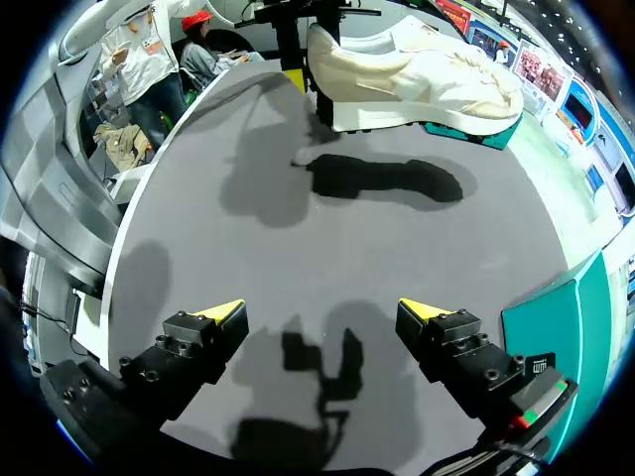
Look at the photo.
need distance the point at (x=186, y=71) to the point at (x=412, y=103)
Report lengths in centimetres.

168.4 centimetres

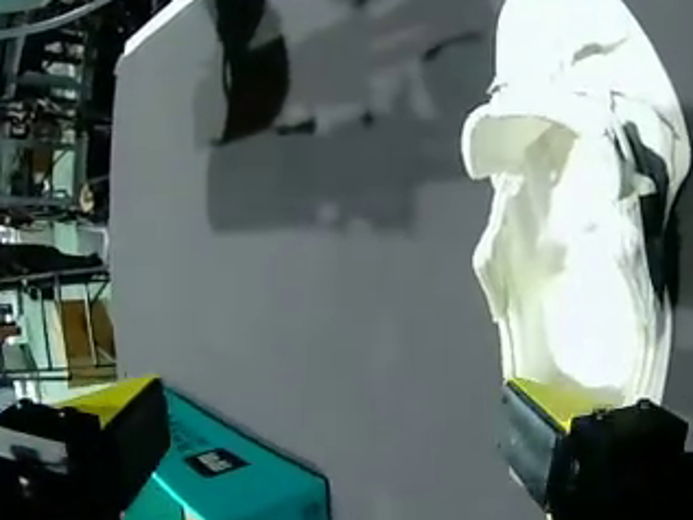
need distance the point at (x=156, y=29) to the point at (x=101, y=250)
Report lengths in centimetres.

257.4 centimetres

